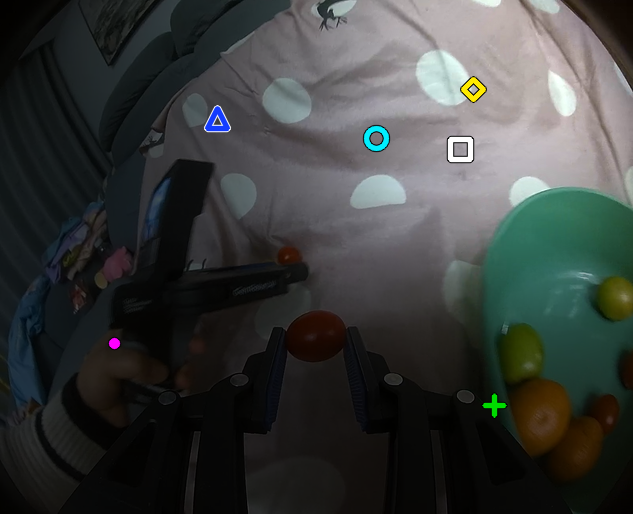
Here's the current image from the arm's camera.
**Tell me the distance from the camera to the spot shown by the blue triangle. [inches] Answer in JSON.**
{"estimate_in": 12.4}

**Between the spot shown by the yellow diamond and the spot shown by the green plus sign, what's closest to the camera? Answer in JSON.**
{"estimate": "spot shown by the green plus sign"}

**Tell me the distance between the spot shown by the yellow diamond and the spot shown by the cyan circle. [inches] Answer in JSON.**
{"estimate_in": 5.8}

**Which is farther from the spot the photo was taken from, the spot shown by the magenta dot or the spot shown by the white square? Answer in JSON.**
{"estimate": "spot shown by the white square"}

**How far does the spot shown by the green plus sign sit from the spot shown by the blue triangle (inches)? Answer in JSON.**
{"estimate_in": 17.7}

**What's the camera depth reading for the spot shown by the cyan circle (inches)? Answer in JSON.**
{"estimate_in": 10.3}

